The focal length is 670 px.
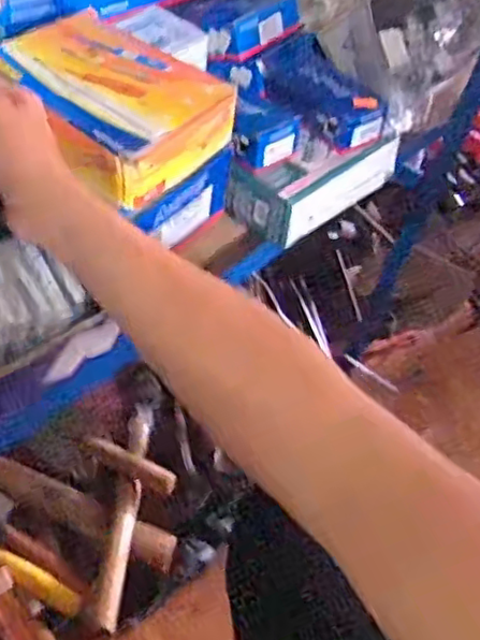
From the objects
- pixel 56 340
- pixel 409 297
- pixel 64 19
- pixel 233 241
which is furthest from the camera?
pixel 409 297

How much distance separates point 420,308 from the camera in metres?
1.370

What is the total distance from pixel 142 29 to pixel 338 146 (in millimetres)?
236

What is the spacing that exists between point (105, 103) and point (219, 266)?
216mm

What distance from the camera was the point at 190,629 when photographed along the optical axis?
106.4 centimetres

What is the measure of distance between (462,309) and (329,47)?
2.584ft

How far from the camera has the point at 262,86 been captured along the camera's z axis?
65.2cm

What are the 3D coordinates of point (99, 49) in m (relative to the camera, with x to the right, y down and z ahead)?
(-0.119, -0.230, 0.544)

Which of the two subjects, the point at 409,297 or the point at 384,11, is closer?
the point at 384,11

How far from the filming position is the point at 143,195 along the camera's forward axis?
1.627 ft

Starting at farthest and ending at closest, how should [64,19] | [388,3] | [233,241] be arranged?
1. [388,3]
2. [233,241]
3. [64,19]

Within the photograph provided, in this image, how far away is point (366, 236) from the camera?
126.8 cm

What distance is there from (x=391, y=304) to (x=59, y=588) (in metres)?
0.786

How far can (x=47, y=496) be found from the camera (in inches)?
37.75

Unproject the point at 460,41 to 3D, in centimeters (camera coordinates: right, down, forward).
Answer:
(21.5, -27.4, 65.1)

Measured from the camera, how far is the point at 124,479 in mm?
931

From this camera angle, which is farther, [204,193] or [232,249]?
[232,249]

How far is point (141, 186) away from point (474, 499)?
301 millimetres

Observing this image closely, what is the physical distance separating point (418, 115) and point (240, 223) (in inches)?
8.64

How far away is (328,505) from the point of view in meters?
0.354

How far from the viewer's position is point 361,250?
127.5 cm

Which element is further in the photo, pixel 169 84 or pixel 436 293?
pixel 436 293

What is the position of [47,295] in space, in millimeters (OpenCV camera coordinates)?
(-137, -18, 467)
